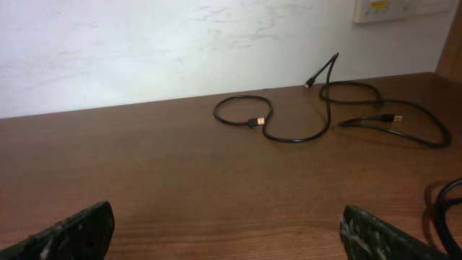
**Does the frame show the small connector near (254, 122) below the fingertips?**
No.

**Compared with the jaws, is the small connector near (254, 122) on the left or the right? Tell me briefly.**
My answer: right.

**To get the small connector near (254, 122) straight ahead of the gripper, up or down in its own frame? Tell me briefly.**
You'd move down.

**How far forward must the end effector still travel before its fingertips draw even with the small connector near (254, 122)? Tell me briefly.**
Close to 0.365 meters.

